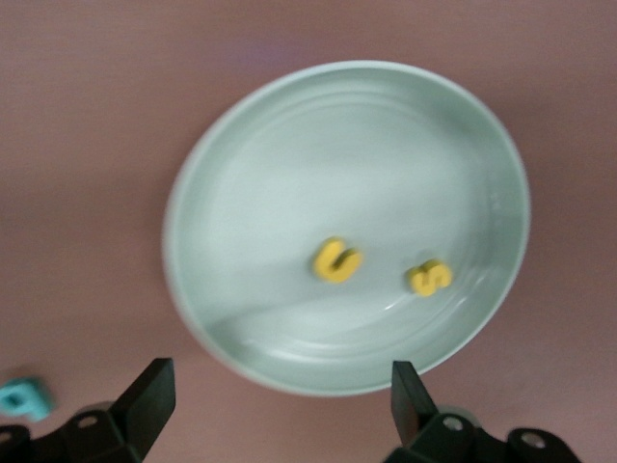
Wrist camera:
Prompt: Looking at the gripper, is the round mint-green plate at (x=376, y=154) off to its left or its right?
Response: right

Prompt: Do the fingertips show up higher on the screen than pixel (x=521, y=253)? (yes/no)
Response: No.

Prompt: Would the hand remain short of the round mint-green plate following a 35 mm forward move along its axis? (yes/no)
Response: Yes.

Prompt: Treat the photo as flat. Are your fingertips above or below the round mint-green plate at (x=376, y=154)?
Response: Below.

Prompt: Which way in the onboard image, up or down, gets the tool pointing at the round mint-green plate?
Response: up

